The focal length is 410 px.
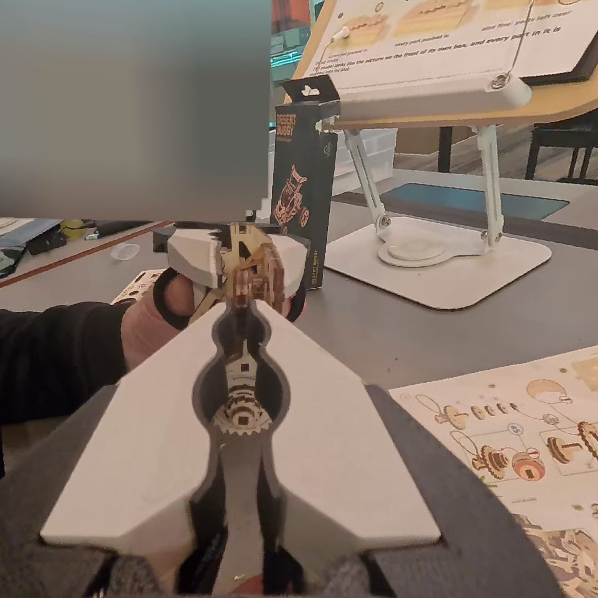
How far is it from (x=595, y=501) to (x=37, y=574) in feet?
0.863

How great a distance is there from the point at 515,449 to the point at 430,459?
0.206 m

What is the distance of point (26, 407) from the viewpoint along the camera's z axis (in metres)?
0.318

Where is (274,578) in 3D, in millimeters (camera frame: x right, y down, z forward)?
(-13, 145, 197)

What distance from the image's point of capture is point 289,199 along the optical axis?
1.551ft

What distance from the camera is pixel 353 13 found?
499mm

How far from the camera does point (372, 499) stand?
68 millimetres

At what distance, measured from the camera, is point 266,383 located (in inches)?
4.04

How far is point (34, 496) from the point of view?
0.060 m

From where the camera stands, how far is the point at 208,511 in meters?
0.065

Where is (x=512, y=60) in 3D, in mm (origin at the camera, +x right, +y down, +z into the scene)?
(154, -173, 359)

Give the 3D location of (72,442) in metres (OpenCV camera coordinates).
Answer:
(-0.044, 0.028, 0.071)

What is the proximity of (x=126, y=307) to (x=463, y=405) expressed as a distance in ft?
0.838

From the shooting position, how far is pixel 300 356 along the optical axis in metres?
0.104

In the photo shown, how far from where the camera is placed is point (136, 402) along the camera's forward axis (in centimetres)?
8.3
